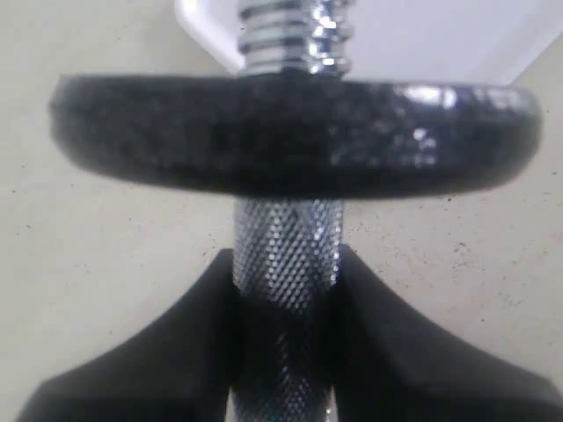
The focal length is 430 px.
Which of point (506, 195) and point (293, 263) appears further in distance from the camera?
point (506, 195)

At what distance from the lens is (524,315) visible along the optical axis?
173mm

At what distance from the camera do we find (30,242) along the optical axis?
0.277m

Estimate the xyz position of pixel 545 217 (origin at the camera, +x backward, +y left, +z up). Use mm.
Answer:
(-182, -111, -11)

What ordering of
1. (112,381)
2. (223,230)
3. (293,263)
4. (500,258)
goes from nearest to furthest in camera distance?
(112,381)
(293,263)
(500,258)
(223,230)

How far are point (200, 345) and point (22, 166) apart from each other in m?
0.283

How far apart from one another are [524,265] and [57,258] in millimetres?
252

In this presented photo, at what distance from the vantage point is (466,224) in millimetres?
191

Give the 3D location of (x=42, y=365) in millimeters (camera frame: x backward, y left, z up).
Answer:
(-243, 132, -96)

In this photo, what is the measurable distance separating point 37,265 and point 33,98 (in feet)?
0.441

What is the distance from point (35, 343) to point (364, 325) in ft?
0.772

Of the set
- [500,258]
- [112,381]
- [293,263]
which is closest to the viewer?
[112,381]

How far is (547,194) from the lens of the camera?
0.185 meters

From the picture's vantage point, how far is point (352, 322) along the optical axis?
0.091 meters

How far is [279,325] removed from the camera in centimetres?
9.8

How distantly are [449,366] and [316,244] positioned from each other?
3.7cm

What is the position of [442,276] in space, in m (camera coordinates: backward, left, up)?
(-0.188, -0.070, -0.037)

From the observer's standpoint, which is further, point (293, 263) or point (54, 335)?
point (54, 335)

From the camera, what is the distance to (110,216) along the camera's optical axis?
268 millimetres

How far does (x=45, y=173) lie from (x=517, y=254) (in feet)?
0.925

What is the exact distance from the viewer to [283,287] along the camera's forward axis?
9.6cm

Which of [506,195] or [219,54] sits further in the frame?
[219,54]

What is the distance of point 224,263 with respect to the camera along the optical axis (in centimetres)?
11.6
